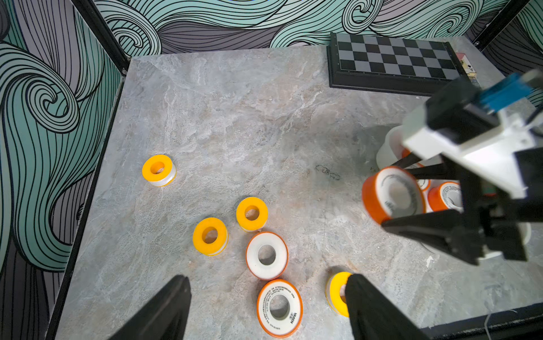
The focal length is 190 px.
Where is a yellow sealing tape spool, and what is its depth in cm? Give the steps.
Location: (210, 224)
Endpoints: (195, 228), (226, 244)
Span in pixels = √((226 − 195)² + (244 − 228)²) = 35 px
True span ≈ 6.3 cm
Depth = focal length × true span / span in pixels = 190 × 6.3 / 35 = 34.2 cm
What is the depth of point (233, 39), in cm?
58.6
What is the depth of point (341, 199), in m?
0.39
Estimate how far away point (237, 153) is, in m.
0.44
